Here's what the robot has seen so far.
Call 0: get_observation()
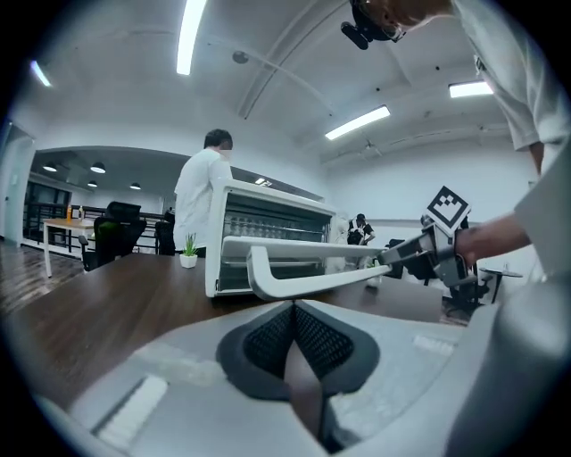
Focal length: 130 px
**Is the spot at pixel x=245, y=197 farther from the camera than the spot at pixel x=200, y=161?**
no

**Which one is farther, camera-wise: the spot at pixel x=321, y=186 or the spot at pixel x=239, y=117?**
The spot at pixel x=321, y=186 is deeper.

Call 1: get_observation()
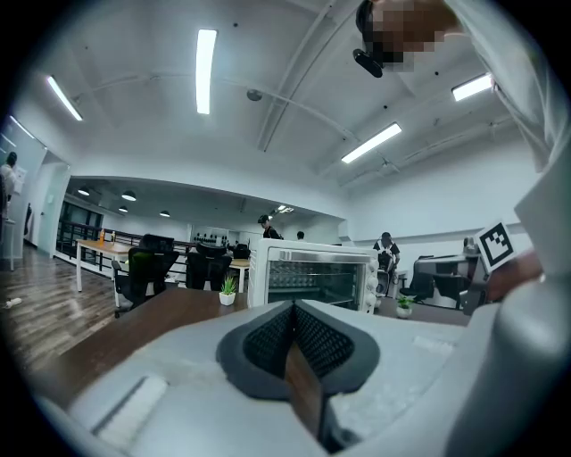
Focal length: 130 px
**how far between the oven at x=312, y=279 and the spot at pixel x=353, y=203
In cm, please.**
366 centimeters or so.

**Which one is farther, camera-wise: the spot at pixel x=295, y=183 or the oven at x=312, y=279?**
The spot at pixel x=295, y=183, by depth.

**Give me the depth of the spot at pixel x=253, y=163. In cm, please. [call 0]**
268 centimeters or so.

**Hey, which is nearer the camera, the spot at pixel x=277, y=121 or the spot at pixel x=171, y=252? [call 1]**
Going with the spot at pixel x=171, y=252.

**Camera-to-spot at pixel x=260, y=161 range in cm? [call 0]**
274 centimeters from the camera.

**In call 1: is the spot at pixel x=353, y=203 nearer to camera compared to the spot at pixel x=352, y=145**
no

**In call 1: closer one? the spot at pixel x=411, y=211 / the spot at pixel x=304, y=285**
The spot at pixel x=304, y=285, it seems.

